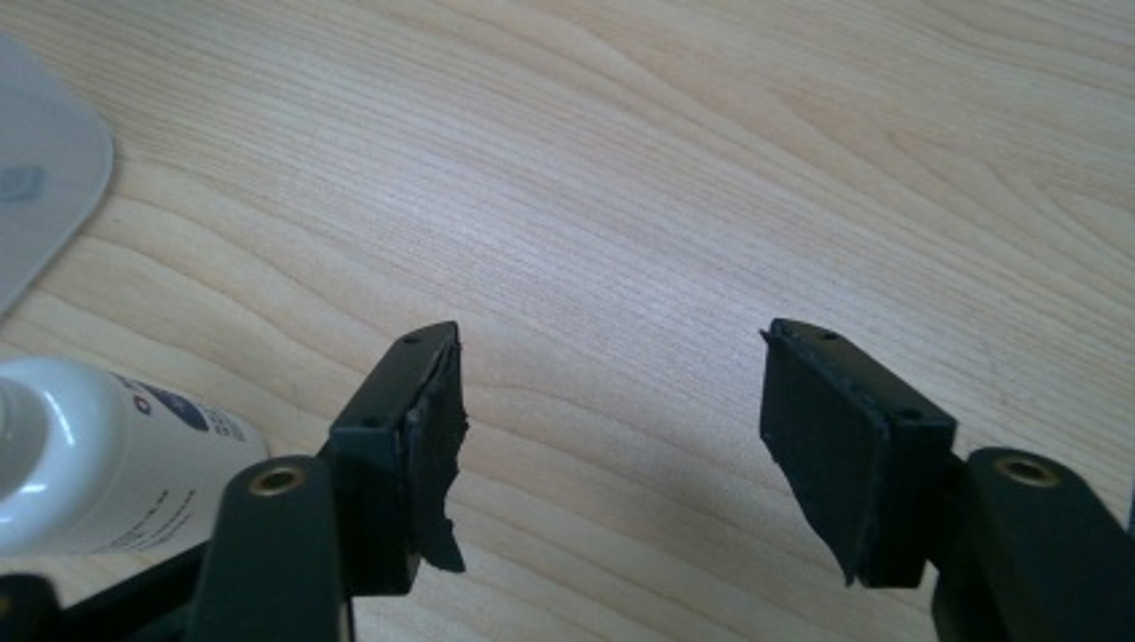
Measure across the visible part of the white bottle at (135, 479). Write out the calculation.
Actual size ≈ 3.2 cm
Endpoints: (135, 381), (135, 552)
Apparent size = 552 - 381 = 171 px
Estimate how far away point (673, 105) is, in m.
0.167
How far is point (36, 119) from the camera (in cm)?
17.1
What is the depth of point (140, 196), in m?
0.162
